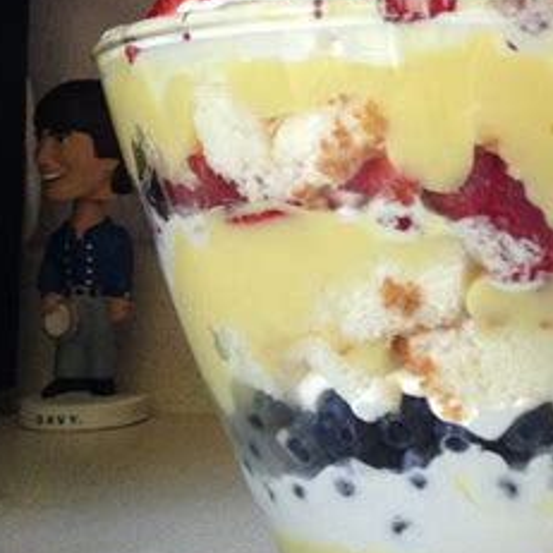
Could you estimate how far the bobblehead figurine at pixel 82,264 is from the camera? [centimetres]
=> I'd say 123.8 cm.
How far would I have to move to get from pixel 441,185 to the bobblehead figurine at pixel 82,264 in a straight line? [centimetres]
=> Just about 54.5 cm.
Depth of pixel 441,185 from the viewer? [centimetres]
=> Its depth is about 74.3 cm.
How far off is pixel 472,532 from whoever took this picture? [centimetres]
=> The camera is 76.4 cm from pixel 472,532.
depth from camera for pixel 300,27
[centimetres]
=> 74.9 cm or so.
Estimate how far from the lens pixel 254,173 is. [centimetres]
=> Depth: 76.6 cm.
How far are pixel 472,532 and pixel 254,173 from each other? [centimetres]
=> Approximately 14.0 cm.
